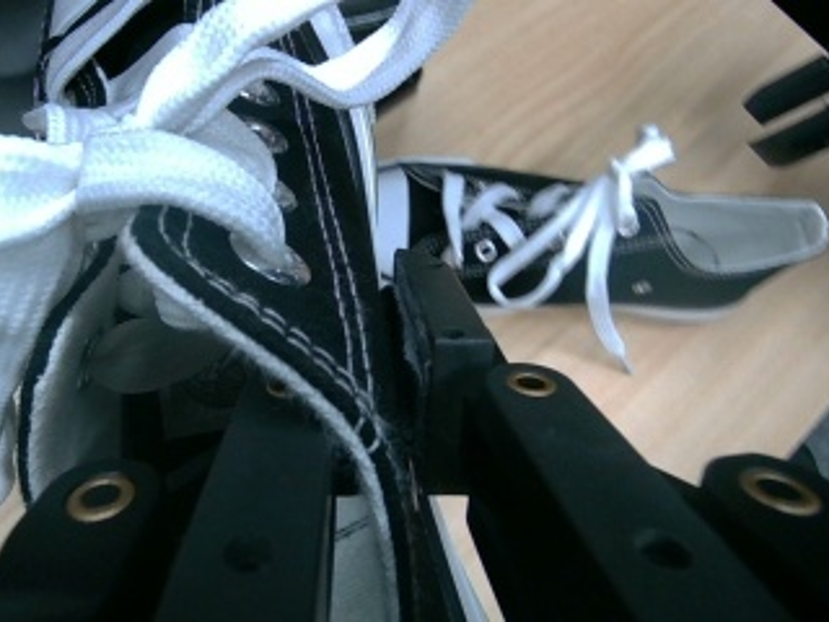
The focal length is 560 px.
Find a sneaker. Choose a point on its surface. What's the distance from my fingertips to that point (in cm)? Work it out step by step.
Where the fingertips would meet: pixel (384, 321), depth ≈ 11.2 cm
Sneaker: pixel (643, 250), depth ≈ 26.1 cm
Forward = object depth - fingertip depth = 26.1 - 11.2 = 14.9 cm
Right of the fingertips ≈ 13.4 cm
Down from the fingertips ≈ -3.1 cm
Distance = sqrt(forward^2 + right^2 + down^2) = sqrt(14.9^2 + 13.4^2 + (-3.1)^2) = 20.3 cm
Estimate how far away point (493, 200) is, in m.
0.274
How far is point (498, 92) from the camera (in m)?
0.360
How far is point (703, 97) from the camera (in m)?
0.380
